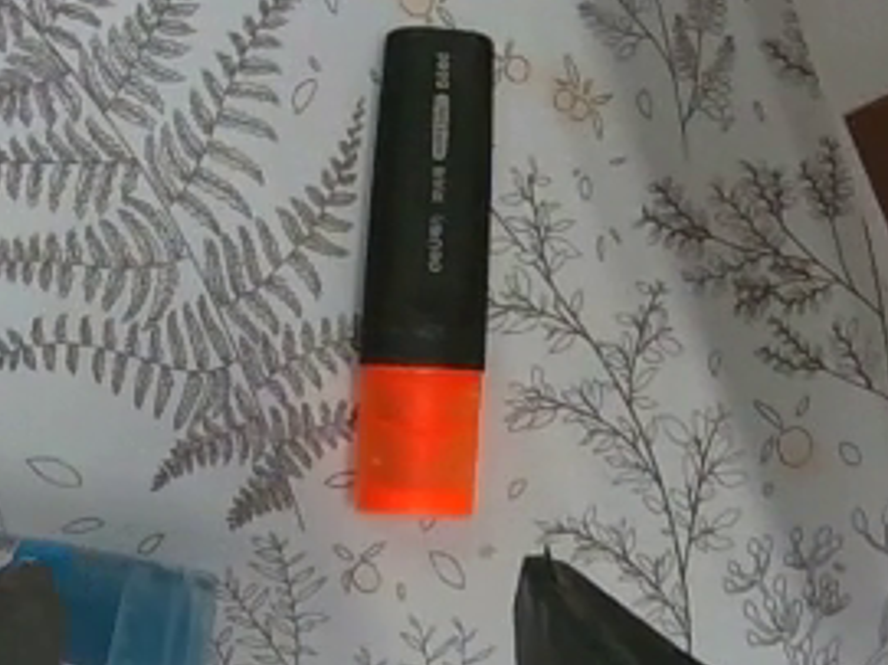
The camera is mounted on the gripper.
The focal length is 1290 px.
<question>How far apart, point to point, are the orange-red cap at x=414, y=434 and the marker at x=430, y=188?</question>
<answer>That's roughly 0.052 meters.</answer>
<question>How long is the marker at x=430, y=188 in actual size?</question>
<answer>0.104 meters or so.</answer>
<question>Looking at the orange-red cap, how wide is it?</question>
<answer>0.026 meters, roughly.</answer>
